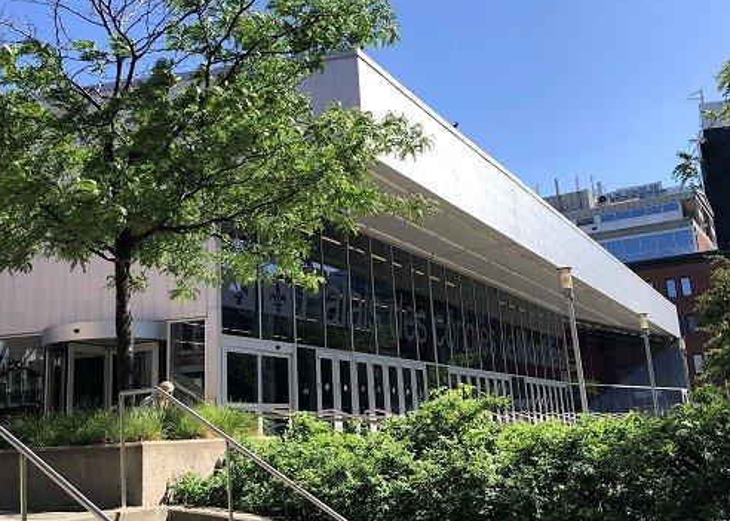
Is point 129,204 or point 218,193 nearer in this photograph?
point 129,204

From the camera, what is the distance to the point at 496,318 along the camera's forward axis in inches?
1286

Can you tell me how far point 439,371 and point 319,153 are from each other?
58.0ft

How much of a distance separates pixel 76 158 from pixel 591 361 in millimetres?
41440

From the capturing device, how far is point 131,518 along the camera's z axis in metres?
8.13

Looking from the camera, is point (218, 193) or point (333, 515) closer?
point (333, 515)

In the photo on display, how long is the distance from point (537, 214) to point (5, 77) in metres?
20.1

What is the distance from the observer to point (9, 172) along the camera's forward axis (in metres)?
8.13

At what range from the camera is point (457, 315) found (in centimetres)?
2871

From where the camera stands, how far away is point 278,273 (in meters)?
12.0

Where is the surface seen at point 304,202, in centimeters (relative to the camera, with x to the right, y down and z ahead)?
(-71, -68, 970)

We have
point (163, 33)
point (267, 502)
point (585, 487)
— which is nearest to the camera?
point (585, 487)

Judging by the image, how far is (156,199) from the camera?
8.33m

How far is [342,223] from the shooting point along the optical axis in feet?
35.3

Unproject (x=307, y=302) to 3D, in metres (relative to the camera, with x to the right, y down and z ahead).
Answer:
(-1.36, 0.98, 19.74)

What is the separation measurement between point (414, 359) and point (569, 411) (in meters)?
17.5

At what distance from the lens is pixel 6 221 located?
9.68 meters

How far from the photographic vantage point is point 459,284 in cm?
2932

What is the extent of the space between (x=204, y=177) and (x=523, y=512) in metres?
4.78

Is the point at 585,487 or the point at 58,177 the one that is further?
the point at 58,177

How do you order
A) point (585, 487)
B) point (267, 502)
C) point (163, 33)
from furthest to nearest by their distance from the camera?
point (163, 33), point (267, 502), point (585, 487)

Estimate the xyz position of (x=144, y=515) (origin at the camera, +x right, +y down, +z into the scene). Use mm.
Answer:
(-2171, 2508, 8264)

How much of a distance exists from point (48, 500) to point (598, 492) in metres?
5.87
